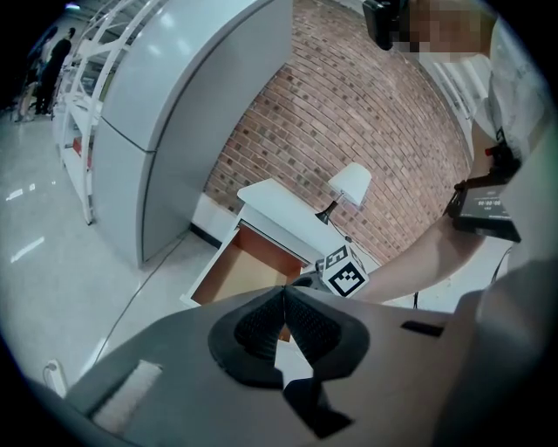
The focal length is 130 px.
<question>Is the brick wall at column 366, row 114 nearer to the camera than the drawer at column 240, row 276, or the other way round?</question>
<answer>The drawer is closer.</answer>
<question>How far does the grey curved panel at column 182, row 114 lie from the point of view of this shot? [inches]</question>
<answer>I'd estimate 12.7 inches.</answer>
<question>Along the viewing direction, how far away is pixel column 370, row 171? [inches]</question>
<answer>It's roughly 32.2 inches from the lens.</answer>
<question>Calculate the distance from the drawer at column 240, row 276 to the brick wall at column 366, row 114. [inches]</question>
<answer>It's about 47.7 inches.</answer>
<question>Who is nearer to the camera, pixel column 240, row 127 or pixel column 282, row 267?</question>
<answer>Pretty sure it's pixel column 282, row 267.</answer>
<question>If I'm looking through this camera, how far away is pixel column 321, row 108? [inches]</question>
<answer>Roughly 27.0 inches from the viewpoint.</answer>
